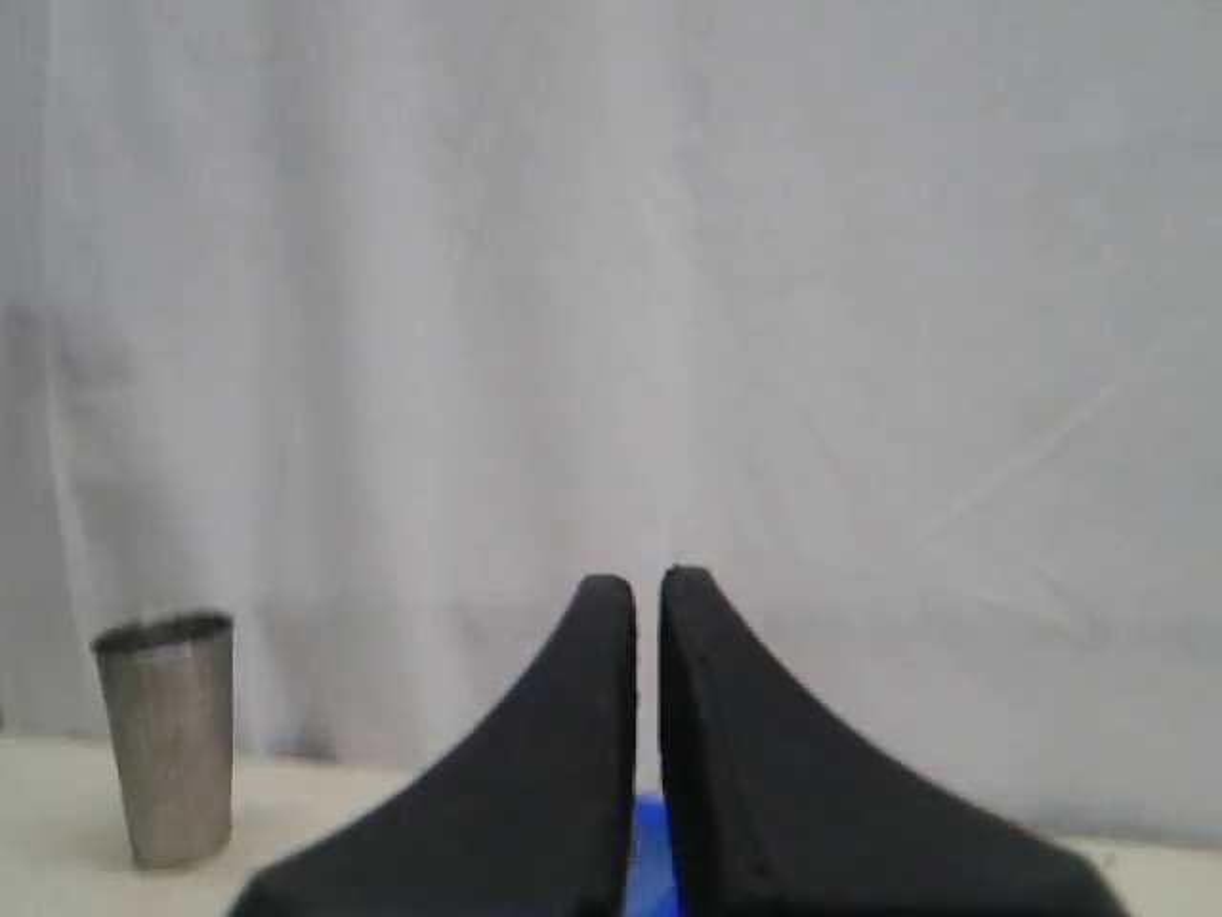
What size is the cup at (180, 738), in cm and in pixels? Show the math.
Physical size ≈ 17.4 cm
Opposite edges: (159, 620), (203, 860)
Size in pixels = sqrt((203 - 159)^2 + (860 - 620)^2) = 244 px
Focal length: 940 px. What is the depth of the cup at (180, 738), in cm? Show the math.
Depth = focal length * physical size / size in pixels = 940 * 17.4 / 244 = 67.0 cm
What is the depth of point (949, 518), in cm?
65.0
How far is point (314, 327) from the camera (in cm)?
76.9
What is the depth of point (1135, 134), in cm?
58.5
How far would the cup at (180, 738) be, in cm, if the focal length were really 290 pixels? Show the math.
Depth = focal length * physical size / size in pixels = 290 * 17.4 / 244 = 20.7 cm
